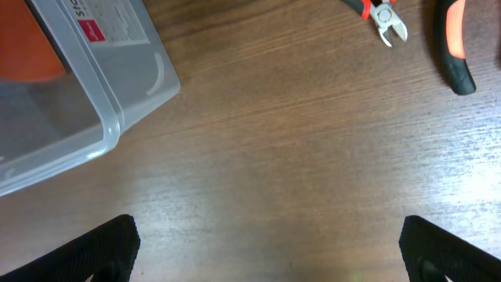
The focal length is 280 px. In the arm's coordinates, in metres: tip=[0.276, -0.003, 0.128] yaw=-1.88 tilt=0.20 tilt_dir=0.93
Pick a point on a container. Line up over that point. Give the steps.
Container: at (68, 114)
Spot straight below the gripper: (300, 111)
Gap right in the picture ≈ -0.229 m
Gap up in the picture ≈ -0.016 m
Picture right, in the arm's axes = (cos(yaw), sin(yaw)) = (cos(-1.88), sin(-1.88)) = (-0.304, -0.953)
Picture up, in the arm's axes = (-sin(yaw), cos(yaw)) = (0.953, -0.304)
Move = gap right × picture right + gap up × picture up = -0.229 × (-0.304, -0.953) + (-0.016) × (0.953, -0.304) = (0.054, 0.223) m
Goal = tip + move = (0.276, -0.003) + (0.054, 0.223) = (0.330, 0.220) m
Length of the move = √(0.054² + 0.223²) = 0.229 m
Lined up to begin with (within 0.02 m)? 0.229 ≥ 0.02, so no
